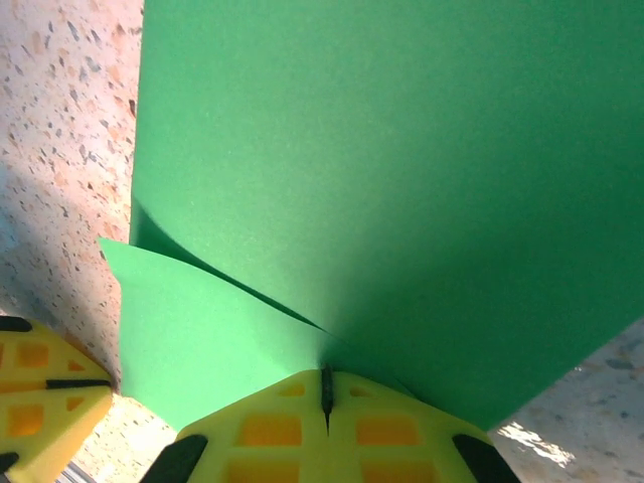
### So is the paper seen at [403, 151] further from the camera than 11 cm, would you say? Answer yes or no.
no

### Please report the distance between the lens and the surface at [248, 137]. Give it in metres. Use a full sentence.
From the lens, the surface at [248, 137] is about 0.075 m away.

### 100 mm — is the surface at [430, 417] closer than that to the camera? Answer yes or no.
yes

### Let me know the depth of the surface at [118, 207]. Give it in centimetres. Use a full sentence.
The surface at [118, 207] sits 10.5 cm from the camera.

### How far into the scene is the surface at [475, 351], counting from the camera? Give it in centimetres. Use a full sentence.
Measured from the camera, the surface at [475, 351] is 7.2 cm away.

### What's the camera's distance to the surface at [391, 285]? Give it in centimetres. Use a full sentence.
Measured from the camera, the surface at [391, 285] is 7.4 cm away.

